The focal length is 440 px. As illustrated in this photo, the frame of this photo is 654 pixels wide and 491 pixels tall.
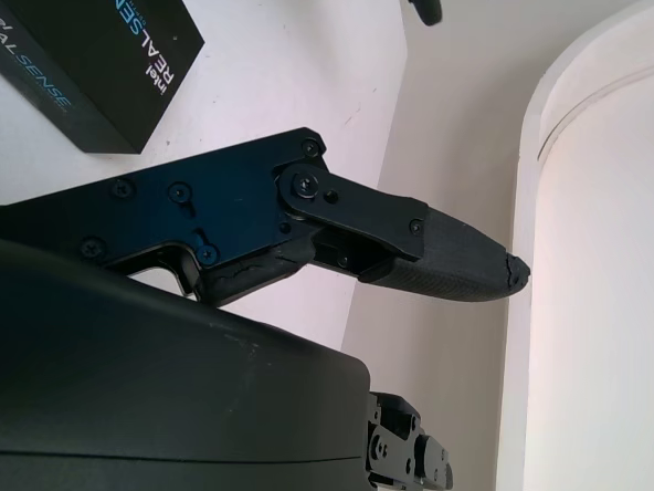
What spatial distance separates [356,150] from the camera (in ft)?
2.095

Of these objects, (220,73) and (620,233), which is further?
(620,233)

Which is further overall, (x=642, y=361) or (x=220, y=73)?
(x=642, y=361)

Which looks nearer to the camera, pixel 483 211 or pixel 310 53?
pixel 310 53

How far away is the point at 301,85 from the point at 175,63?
235mm

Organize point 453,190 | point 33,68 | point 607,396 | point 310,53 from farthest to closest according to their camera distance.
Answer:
point 453,190 > point 607,396 > point 310,53 > point 33,68

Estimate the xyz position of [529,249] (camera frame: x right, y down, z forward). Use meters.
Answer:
(0.307, 0.006, 0.650)

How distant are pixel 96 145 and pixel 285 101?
24.0 centimetres

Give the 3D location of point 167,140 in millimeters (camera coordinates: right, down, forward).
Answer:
(-108, -70, 296)

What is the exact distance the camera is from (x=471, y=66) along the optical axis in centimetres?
87.1

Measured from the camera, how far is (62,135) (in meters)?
0.228

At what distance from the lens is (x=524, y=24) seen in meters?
0.880

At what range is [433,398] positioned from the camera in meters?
0.658

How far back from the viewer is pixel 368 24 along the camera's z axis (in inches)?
24.61

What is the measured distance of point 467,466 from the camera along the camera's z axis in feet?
2.014

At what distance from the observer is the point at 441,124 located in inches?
33.00

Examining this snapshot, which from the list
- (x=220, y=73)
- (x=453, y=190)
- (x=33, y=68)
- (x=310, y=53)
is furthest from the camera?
(x=453, y=190)

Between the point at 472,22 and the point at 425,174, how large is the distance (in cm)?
37.4

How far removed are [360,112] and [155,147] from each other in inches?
15.98

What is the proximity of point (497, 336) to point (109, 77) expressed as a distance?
0.625m

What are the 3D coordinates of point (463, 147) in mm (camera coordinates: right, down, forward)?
(256, -184, 813)

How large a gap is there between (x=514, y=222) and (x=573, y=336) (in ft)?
0.660

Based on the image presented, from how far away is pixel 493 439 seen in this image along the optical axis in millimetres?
615
